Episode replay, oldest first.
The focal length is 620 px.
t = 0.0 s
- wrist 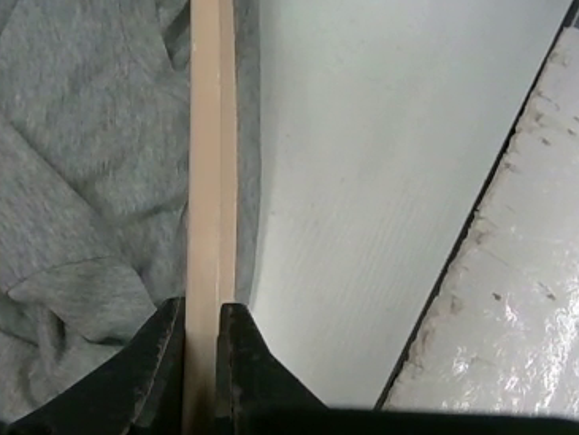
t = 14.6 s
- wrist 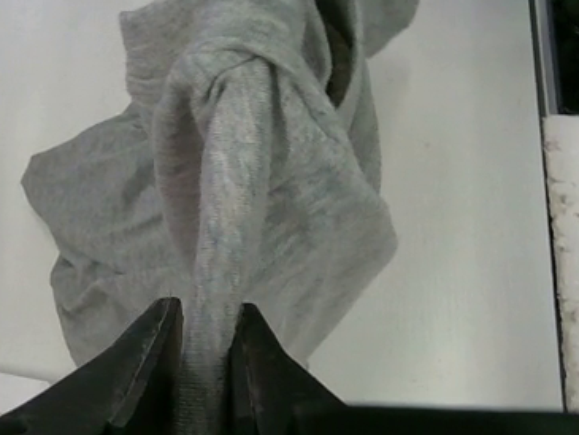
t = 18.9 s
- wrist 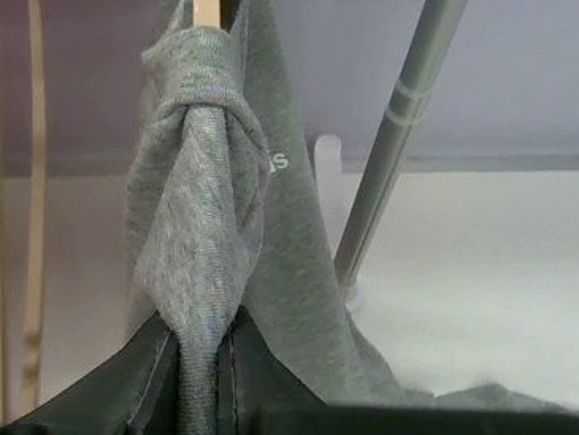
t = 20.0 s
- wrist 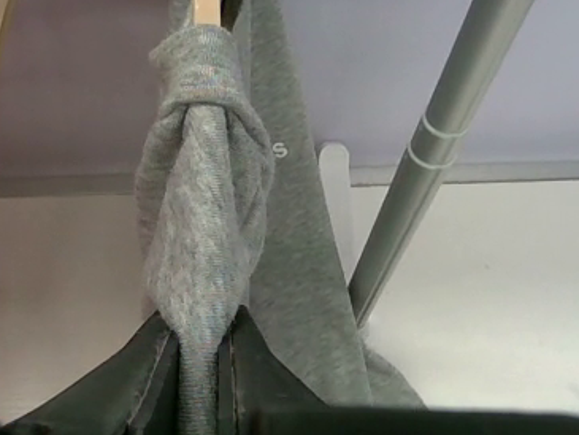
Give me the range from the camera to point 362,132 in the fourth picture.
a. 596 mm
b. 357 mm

a. 596 mm

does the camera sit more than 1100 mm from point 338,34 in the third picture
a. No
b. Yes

a. No

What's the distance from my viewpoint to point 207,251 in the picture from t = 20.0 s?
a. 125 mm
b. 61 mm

a. 125 mm

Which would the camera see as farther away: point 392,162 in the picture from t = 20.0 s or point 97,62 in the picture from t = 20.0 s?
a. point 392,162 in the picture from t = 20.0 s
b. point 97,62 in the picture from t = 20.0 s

a. point 392,162 in the picture from t = 20.0 s

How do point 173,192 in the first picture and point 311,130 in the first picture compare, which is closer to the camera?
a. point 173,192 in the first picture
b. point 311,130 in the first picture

a. point 173,192 in the first picture

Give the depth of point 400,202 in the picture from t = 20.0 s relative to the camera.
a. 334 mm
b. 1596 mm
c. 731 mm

a. 334 mm

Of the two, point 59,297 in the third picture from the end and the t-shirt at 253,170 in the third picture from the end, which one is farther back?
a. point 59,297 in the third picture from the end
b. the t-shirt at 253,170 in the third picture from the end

a. point 59,297 in the third picture from the end

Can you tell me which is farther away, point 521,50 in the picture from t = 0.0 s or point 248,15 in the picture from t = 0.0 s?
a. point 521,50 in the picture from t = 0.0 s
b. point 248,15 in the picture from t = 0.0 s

a. point 521,50 in the picture from t = 0.0 s

